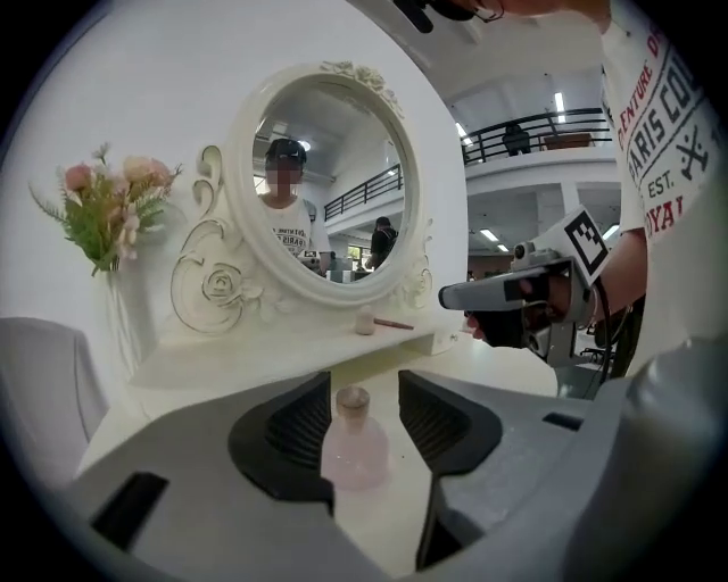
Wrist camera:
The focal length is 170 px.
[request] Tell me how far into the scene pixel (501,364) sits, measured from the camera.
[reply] 0.361 m
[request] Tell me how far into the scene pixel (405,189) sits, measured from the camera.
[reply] 0.522 m
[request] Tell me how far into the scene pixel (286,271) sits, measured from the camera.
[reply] 0.284 m
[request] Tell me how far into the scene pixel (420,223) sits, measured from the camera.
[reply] 0.512 m
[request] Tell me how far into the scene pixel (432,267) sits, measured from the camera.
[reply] 0.593 m
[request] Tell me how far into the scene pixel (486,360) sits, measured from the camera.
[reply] 0.391 m
